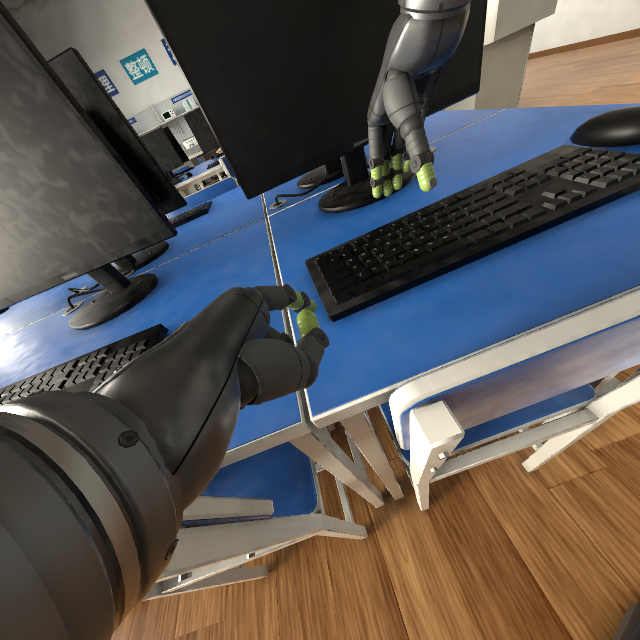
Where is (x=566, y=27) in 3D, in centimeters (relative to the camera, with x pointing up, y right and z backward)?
(473.9, 399.4, -374.5)

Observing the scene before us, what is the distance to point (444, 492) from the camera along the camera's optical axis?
0.705 metres

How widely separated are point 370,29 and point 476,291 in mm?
451

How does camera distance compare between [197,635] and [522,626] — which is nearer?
[522,626]

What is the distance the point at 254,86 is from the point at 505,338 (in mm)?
501

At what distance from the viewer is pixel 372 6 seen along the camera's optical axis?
13.75 inches

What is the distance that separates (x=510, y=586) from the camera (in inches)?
21.88

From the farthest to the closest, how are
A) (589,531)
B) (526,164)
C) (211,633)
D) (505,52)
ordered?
(505,52) → (211,633) → (589,531) → (526,164)

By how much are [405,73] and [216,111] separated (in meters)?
0.312

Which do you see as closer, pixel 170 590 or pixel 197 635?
pixel 170 590

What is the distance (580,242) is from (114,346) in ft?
2.094

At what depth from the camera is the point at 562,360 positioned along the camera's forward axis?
165mm

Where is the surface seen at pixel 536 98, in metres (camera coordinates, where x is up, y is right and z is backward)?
(2.675, 2.615, -2.792)

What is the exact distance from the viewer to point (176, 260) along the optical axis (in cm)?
63.3

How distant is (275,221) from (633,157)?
1.915 ft

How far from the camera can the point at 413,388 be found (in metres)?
0.152

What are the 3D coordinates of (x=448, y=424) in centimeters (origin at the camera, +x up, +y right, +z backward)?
(-6.4, 7.8, -14.1)

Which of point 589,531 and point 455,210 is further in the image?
point 589,531

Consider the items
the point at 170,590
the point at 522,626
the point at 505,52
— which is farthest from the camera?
the point at 505,52

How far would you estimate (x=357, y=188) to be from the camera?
20.44 inches

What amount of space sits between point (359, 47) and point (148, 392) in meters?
0.563

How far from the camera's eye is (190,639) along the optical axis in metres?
0.668

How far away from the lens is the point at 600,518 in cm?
58.0
